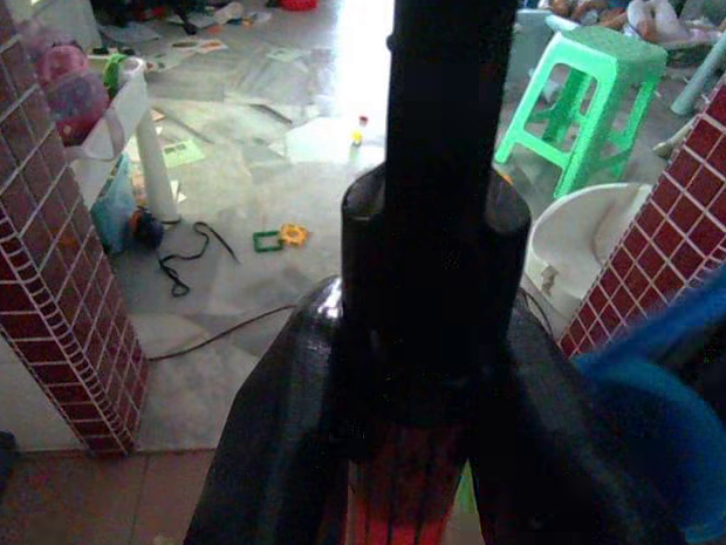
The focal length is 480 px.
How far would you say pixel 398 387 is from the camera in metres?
0.065

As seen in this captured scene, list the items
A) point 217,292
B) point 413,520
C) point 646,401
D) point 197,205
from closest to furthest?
point 413,520
point 646,401
point 217,292
point 197,205

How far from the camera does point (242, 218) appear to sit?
1260 mm

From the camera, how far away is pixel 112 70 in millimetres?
909

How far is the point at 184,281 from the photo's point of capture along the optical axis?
1.085 meters

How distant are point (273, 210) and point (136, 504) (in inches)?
30.21

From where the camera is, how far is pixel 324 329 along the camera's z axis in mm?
68

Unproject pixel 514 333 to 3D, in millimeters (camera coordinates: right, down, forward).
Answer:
(23, 9, 71)

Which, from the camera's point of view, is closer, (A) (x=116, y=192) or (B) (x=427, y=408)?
(B) (x=427, y=408)

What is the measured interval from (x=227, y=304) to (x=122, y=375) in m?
0.309

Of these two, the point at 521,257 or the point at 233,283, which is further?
the point at 233,283

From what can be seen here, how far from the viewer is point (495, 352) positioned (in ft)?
0.213

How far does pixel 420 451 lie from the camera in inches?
2.91

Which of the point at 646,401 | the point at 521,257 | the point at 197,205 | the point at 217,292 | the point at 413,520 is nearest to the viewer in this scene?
the point at 521,257

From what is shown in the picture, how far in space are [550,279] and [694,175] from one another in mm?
444

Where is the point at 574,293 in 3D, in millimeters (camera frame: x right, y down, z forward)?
(479, 48, 1070)

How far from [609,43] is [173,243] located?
1.286m

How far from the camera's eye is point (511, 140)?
1505 mm

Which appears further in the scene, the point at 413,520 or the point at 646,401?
the point at 646,401

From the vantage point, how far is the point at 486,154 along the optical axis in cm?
5.9

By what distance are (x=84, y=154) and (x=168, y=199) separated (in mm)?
433

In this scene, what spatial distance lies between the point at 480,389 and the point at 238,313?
3.331 ft

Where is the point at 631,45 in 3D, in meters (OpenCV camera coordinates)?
(0.754, -0.638, 1.315)
